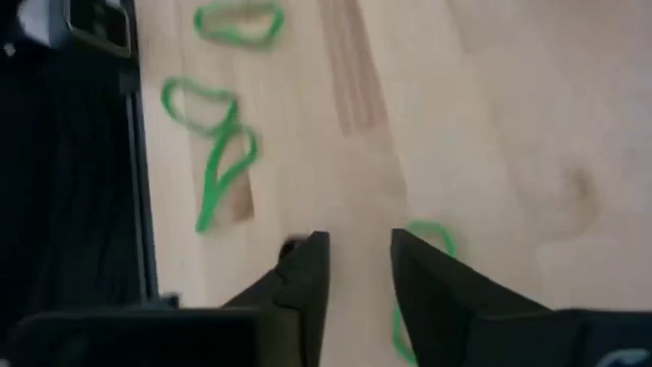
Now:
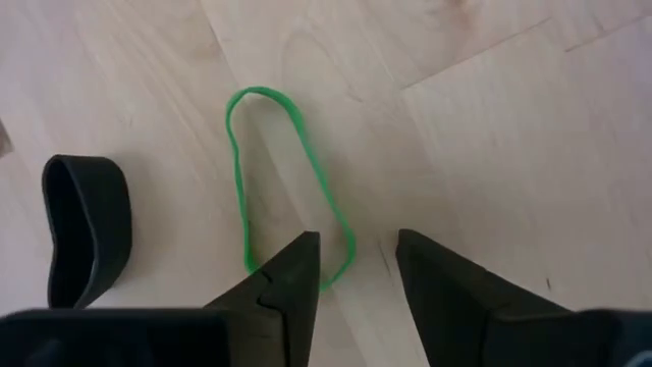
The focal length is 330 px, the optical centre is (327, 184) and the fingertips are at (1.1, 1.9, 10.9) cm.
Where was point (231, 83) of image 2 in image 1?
[409, 213]
